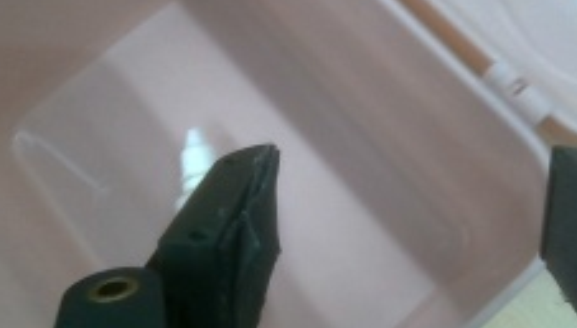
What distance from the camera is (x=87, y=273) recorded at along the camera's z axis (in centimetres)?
27.9

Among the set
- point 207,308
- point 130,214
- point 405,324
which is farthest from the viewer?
point 130,214

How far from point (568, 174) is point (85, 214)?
25.6 centimetres

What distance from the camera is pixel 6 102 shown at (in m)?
0.287

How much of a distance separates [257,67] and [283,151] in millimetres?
48

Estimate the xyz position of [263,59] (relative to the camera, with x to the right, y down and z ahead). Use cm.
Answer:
(-1.2, -5.5, 29.4)

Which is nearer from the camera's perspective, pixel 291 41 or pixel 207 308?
pixel 207 308

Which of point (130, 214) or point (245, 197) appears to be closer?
point (245, 197)

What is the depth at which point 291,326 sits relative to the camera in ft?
0.864

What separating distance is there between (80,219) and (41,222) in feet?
0.056

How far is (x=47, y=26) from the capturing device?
10.67 inches

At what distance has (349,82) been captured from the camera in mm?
271

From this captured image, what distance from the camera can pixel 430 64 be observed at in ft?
0.568

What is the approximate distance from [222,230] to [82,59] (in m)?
0.251

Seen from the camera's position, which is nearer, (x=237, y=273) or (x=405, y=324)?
(x=237, y=273)

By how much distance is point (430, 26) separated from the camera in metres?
0.169

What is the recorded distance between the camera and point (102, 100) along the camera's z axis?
0.305 metres

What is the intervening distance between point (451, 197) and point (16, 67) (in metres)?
0.214

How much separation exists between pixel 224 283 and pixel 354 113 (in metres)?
0.210

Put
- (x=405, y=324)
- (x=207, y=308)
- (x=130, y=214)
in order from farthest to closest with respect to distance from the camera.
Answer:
(x=130, y=214) → (x=405, y=324) → (x=207, y=308)

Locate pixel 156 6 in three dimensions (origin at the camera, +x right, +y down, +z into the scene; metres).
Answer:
(-0.069, -0.084, 0.302)

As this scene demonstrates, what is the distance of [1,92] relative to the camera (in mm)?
281

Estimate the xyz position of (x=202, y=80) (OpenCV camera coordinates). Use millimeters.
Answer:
(-44, -45, 299)
